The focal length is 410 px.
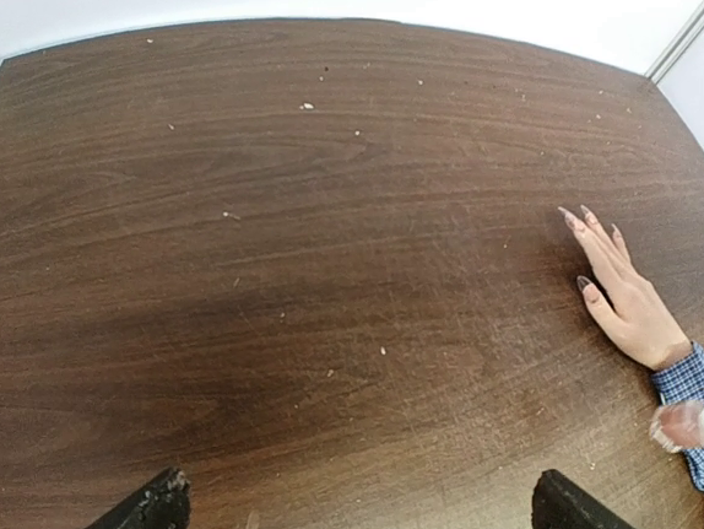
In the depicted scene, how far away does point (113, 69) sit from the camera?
358 millimetres

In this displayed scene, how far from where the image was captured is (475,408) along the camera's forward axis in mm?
268

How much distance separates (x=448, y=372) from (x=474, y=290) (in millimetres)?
72

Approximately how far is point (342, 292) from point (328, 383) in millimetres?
66

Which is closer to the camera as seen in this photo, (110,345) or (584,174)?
(110,345)

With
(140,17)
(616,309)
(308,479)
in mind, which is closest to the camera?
(308,479)

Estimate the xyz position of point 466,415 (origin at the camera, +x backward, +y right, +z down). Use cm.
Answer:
(-26.4, 7.9, 10.3)

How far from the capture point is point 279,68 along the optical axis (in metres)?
0.39

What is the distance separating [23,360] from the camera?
8.58 inches

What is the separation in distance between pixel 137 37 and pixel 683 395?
0.67 metres

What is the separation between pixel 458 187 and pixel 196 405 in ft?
0.91

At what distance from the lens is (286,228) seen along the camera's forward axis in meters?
0.30

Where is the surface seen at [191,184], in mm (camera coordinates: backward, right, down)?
(-308, -127, -64)

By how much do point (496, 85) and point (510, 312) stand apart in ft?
1.00

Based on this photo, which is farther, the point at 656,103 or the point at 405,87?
the point at 656,103

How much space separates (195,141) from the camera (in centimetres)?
32.9

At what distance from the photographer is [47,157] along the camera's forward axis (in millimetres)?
294

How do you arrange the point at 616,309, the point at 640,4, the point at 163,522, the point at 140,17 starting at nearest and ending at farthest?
the point at 163,522 < the point at 616,309 < the point at 140,17 < the point at 640,4

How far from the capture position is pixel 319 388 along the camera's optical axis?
255mm

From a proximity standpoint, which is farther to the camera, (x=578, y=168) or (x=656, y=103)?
(x=656, y=103)

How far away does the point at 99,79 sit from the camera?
1.144ft

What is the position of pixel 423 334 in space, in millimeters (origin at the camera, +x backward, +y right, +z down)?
(-287, 51, 49)

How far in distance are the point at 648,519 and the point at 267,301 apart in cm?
36.7
